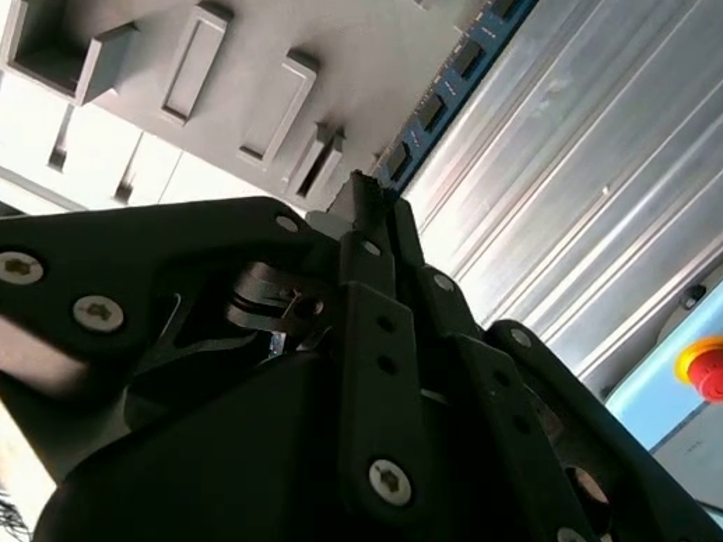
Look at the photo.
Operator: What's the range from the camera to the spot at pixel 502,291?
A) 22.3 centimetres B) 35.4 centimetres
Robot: B
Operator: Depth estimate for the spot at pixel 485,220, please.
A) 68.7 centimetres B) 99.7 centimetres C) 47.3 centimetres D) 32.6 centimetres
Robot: D
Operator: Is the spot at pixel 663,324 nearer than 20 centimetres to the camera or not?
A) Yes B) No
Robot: B
